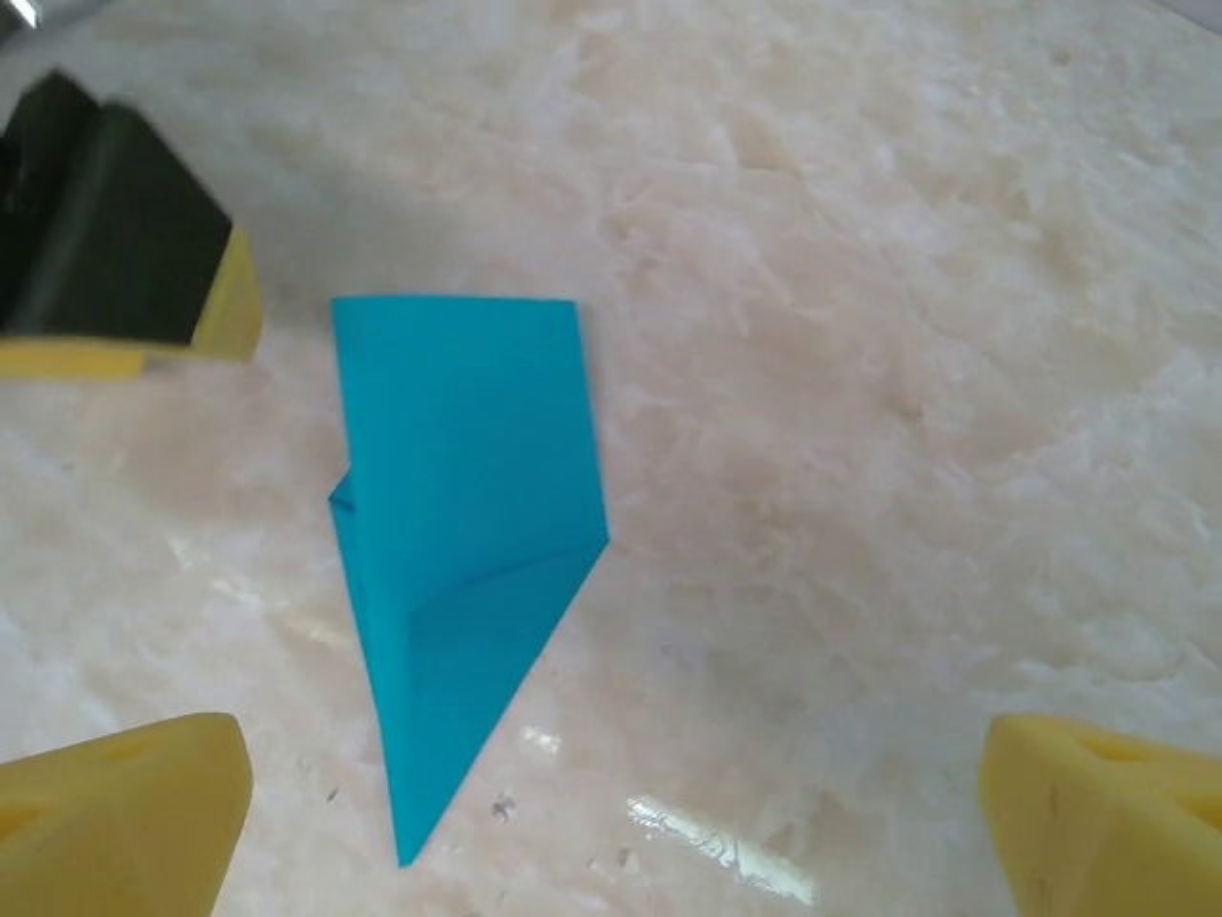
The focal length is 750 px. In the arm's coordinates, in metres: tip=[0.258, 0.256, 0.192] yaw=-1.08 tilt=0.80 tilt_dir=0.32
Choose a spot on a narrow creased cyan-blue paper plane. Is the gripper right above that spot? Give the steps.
Narrow creased cyan-blue paper plane: pixel (468, 514)
Where the gripper would land: (518, 738)
Offset right in the image ≈ -0.023 m
Offset up in the image ≈ 0.077 m
Image right, in the arm's axes = (cos(yaw), sin(yaw)) = (cos(-1.08), sin(-1.08)) = (0.471, -0.882)
Image up, in the arm's axes = (-sin(yaw), cos(yaw)) = (0.882, 0.471)
Move = offset right × image right + offset up × image up = -0.023 × (0.471, -0.882) + 0.077 × (0.882, 0.471) = (0.057, 0.057) m
New position = tip + move = (0.258, 0.256) + (0.057, 0.057) = (0.315, 0.313) m
Length of the move = √(0.057² + 0.057²) = 0.081 m
Lined up (within 0.02 m)? 0.081 ≥ 0.02, so no
